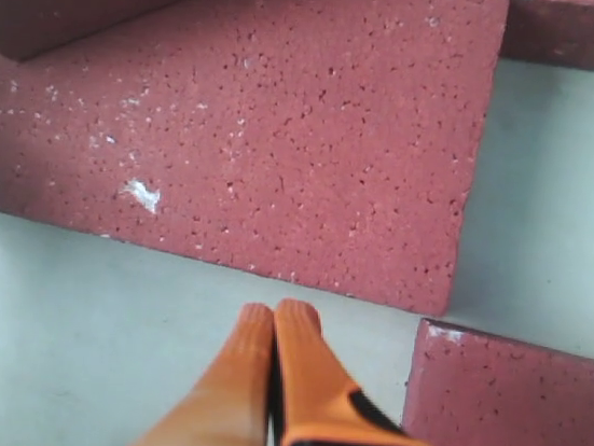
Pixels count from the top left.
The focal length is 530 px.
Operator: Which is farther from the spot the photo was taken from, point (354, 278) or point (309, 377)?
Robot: Of point (354, 278) and point (309, 377), the one sitting further away is point (354, 278).
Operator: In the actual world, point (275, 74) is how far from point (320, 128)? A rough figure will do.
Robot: The distance of point (275, 74) from point (320, 128) is about 1 inch.
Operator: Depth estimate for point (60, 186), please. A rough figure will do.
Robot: The scene depth at point (60, 186) is 8 inches.
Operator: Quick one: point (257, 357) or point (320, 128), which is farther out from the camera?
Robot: As for point (320, 128) and point (257, 357), the farther away is point (320, 128).
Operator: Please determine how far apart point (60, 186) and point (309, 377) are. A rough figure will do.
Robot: The vector from point (60, 186) to point (309, 377) has a length of 6 inches.
